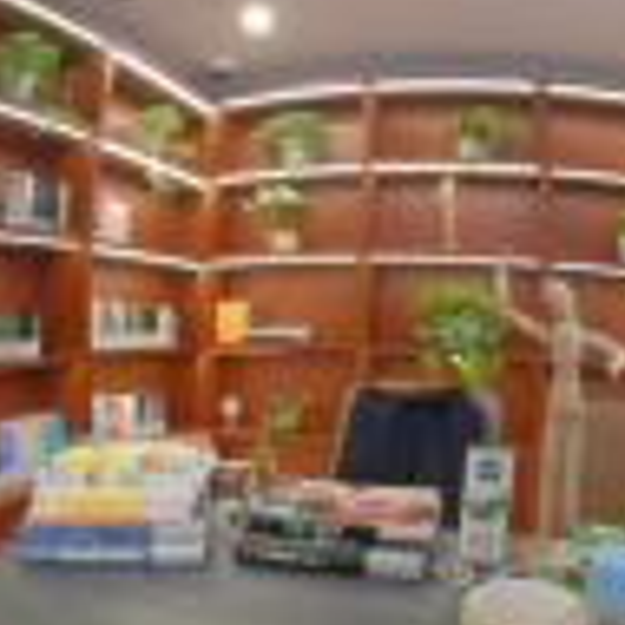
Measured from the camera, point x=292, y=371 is 2.869 m away.
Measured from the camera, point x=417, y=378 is 2.621 m away.
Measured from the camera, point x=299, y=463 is 2.810 m away.
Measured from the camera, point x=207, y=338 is 2.827 m away.
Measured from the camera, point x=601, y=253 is 2.388 m away.
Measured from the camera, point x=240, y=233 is 2.967 m away.
